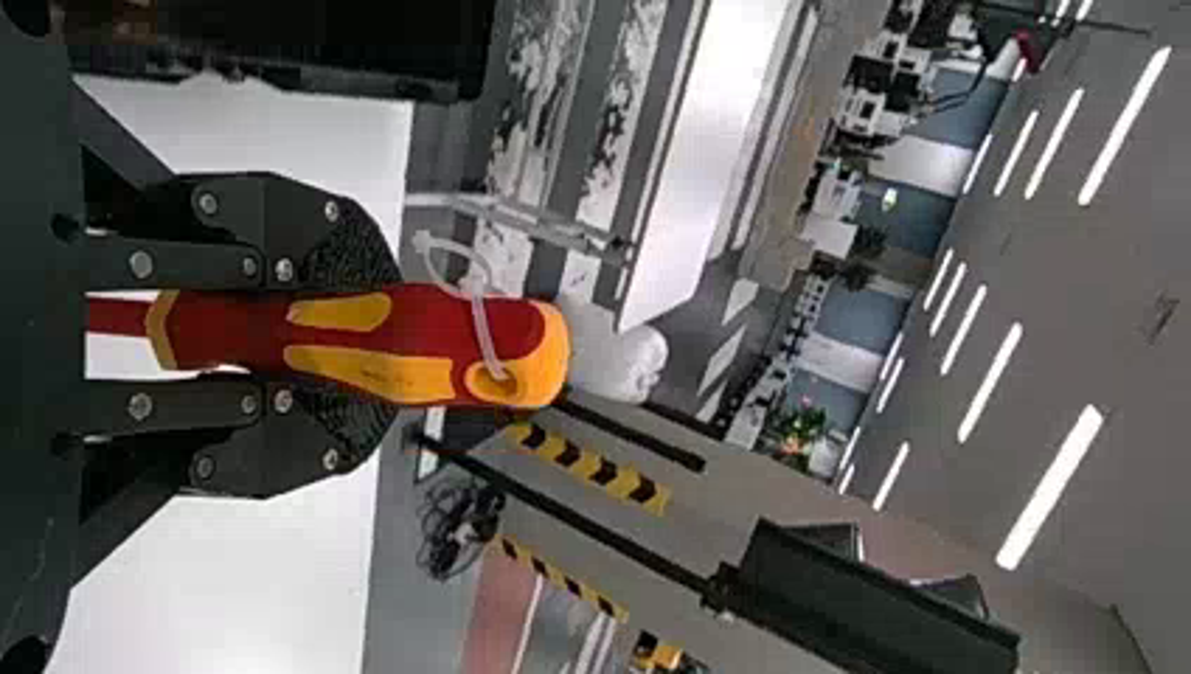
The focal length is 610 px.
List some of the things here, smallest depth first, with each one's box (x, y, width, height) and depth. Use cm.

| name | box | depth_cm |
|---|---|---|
| black monitor | [913, 576, 79, 42] | 178.2 |
| black monitor | [787, 522, 78, 40] | 189.7 |
| green potted plant | [775, 404, 54, 51] | 1162.2 |
| green potted plant | [851, 225, 37, 36] | 1230.4 |
| green potted plant | [840, 261, 36, 31] | 1247.1 |

